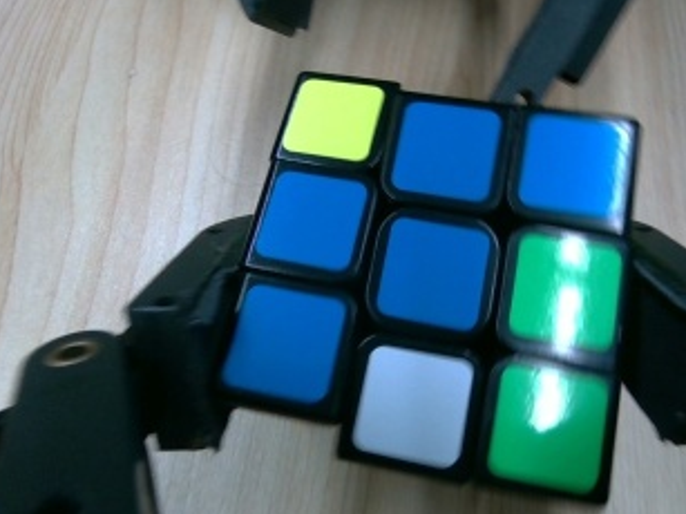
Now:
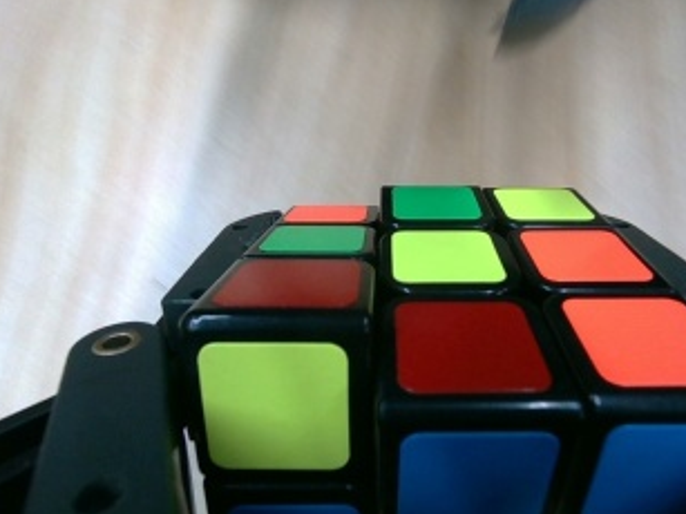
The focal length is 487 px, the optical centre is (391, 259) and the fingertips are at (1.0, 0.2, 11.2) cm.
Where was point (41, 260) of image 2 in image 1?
[42, 296]
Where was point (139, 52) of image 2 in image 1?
[138, 81]
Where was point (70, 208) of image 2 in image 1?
[70, 243]
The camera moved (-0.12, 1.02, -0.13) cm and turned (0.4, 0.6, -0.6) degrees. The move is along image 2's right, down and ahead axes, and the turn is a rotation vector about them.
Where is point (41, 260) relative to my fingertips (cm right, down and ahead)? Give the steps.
In image 1: (42, 296)
Lens distortion: small
Corrected for the turn = (42, 296) rotated by (-0.4, -0.6, 0.6) degrees = (34, 296)
Disparity in y = 296 - 260 = 36 px
Pixels from centre = 296 - 259 = 37 px
Depth = (focal length * move down - pixels from centre * move ahead) / disparity = (487 * 1.02 - 37 * (-0.13)) / 36 = (496.74 - (-4.81)) / 36 = 501.55 / 36 = 13.9 cm
Right of the camera = (x - centre x) * depth / focal length = (41 - 391) * 13.9 / 487 = -10.0 cm
Down from the camera = (y - centre y) * depth / focal length = (260 - 259) * 13.9 / 487 = 0.0 cm
Offset = (right, down, depth) - fingertips = (-10.0, 0.0, 13.9) - (1.0, 0.2, 11.2) = (-11.0, -0.2, 2.7) cm
Between the fingers? no
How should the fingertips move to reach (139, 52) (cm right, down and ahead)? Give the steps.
In image 1: (138, 81)
Lens distortion: small
Corrected for the turn = (138, 81) rotated by (-0.4, -0.6, 0.6) degrees = (134, 81)
Disparity in y = 81 - 52 = 29 px
Pixels from centre = 81 - 259 = -178 px
Depth = (focal length * move down - pixels from centre * move ahead) / disparity = (487 * 1.02 - (-178) * (-0.13)) / 29 = (496.74 - 23.14) / 29 = 473.6 / 29 = 16.3 cm
Right of the camera = (x - centre x) * depth / focal length = (139 - 391) * 16.3 / 487 = -8.4 cm
Down from the camera = (y - centre y) * depth / focal length = (52 - 259) * 16.3 / 487 = -6.9 cm
Offset = (right, down, depth) - fingertips = (-8.4, -6.9, 16.3) - (1.0, 0.2, 11.2) = (-9.4, -7.1, 5.1) cm
Between the fingers? no
